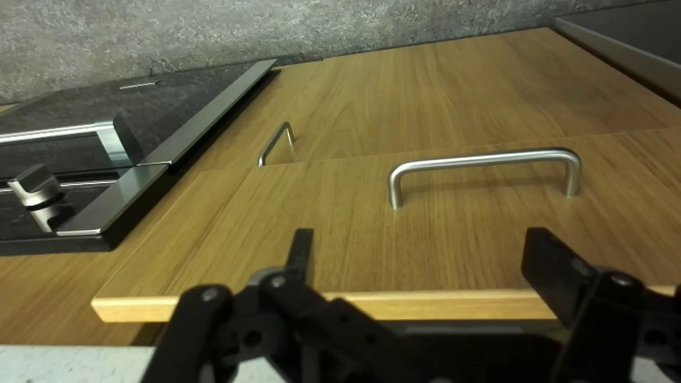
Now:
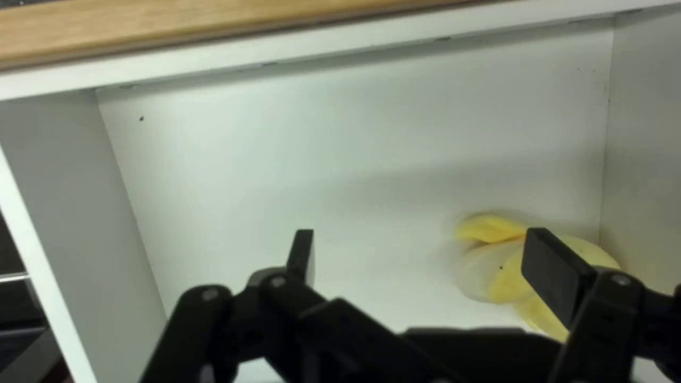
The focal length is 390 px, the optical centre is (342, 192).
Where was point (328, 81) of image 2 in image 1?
out of view
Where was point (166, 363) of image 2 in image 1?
on the gripper
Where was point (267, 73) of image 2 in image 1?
out of view
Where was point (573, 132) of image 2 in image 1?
out of view
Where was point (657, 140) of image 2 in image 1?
out of view
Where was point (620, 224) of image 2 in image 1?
out of view
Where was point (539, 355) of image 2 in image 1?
on the gripper
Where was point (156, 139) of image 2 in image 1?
out of view
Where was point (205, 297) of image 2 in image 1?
on the gripper
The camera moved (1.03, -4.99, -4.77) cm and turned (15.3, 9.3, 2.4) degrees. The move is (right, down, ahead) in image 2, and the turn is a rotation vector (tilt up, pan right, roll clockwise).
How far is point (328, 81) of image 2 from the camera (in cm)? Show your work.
In image 1: out of view, so can't triangulate
Depth by eye: about 28.1 cm
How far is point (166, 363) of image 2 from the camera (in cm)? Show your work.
In image 1: it moves with the camera, so can't triangulate
Depth by eye: about 8.4 cm
